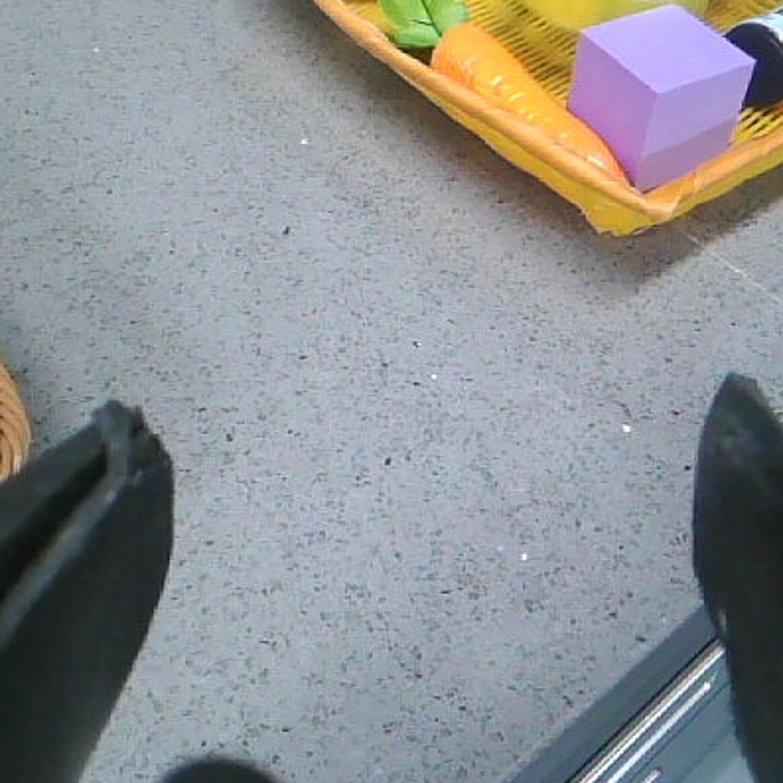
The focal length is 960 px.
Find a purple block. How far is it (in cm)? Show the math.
Position in the image: (657, 77)
Edge pixels: (601, 135), (719, 34)
Apparent size = sqrt((719 - 601)^2 + (135 - 34)^2) = 155 px
Physical size ≈ 7.3 cm
Distance = focal length * physical size / apparent size = 960 * 7.3 / 155 = 45.2 cm
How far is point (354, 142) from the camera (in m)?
0.504
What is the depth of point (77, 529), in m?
0.086
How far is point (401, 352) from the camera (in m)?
0.407
